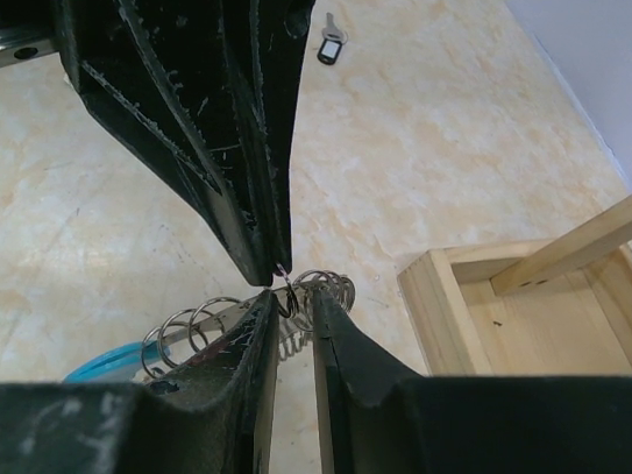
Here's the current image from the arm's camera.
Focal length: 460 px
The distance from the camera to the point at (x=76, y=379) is 26.7 centimetres.
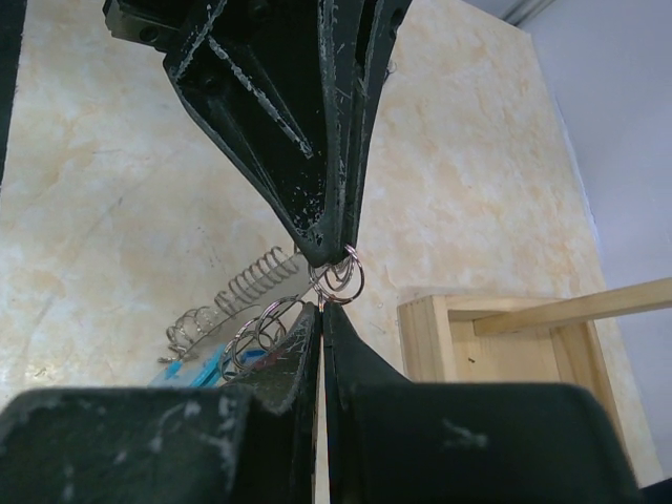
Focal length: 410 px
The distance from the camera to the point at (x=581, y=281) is 56.3 centimetres.
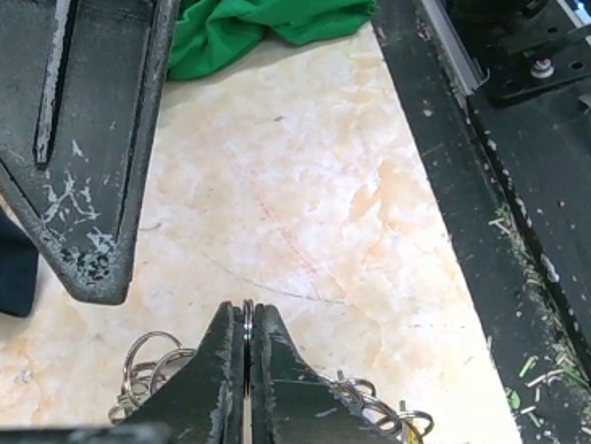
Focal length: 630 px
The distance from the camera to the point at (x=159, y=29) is 13.5 centimetres.
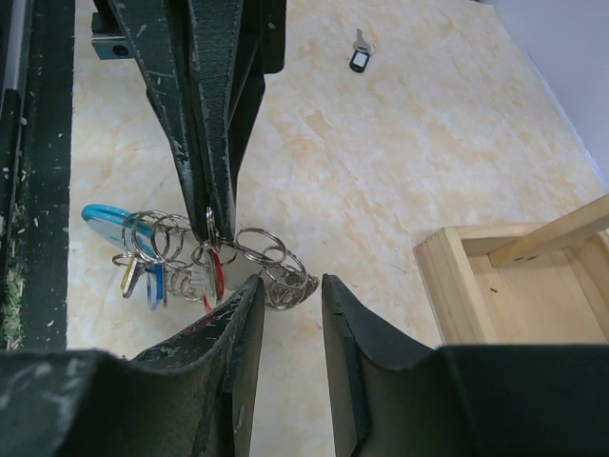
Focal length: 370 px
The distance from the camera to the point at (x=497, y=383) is 3.2 centimetres.
